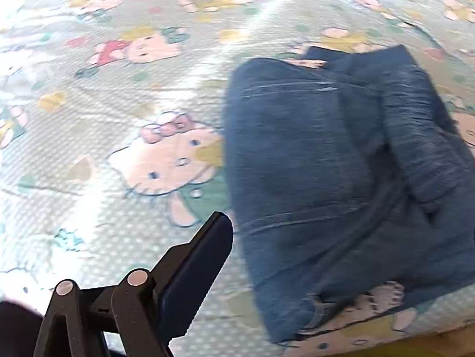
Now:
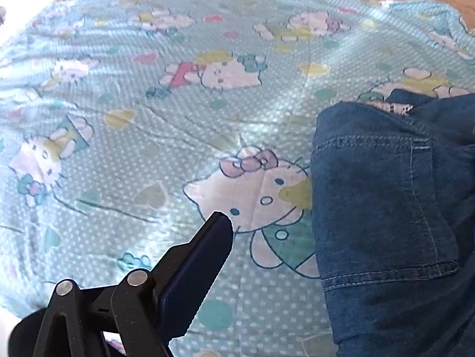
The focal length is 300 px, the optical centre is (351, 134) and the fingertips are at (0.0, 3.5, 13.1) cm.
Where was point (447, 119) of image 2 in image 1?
[361, 72]
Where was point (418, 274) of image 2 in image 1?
[330, 211]
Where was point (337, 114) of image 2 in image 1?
[246, 70]
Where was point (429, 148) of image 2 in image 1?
[334, 89]
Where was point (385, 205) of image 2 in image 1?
[294, 146]
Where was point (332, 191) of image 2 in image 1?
[241, 139]
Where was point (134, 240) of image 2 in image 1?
[67, 215]
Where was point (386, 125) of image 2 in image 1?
[293, 75]
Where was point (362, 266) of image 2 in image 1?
[273, 208]
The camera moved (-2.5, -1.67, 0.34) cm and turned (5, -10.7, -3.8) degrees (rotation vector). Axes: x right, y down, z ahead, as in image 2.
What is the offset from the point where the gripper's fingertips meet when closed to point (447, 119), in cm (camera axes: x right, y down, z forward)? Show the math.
Match in image 1: (361, 72)
Lens distortion: too large to triangulate
Depth: about 26.1 cm
Right of the camera: about 8.6 cm
Down from the camera: about -1.4 cm
From the fingertips = (right, down, depth) - fingertips = (8.6, -1.4, 26.1) - (0.0, 3.5, 13.1) = (8.6, -4.9, 13.0) cm
Between the fingers? no
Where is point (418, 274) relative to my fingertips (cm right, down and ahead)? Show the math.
Match in image 1: (330, 211)
Lens distortion: too large to triangulate
Depth: about 14.0 cm
Right of the camera: about 3.5 cm
Down from the camera: about 7.2 cm
From the fingertips = (right, down, depth) - fingertips = (3.5, 7.2, 14.0) - (0.0, 3.5, 13.1) = (3.5, 3.7, 0.9) cm
Between the fingers? no
